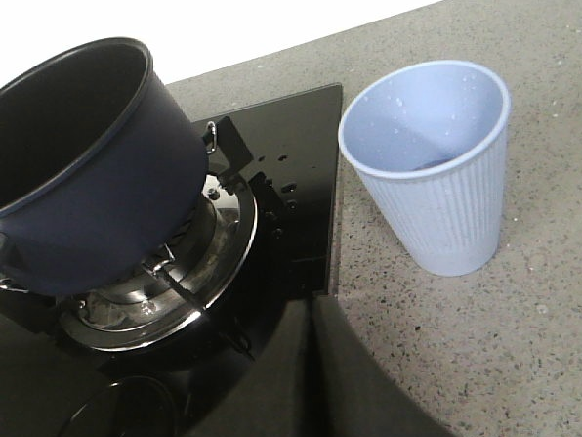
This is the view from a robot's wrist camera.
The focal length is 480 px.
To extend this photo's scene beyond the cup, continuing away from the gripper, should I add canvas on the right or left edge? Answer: right
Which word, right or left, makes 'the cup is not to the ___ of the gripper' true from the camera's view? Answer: left
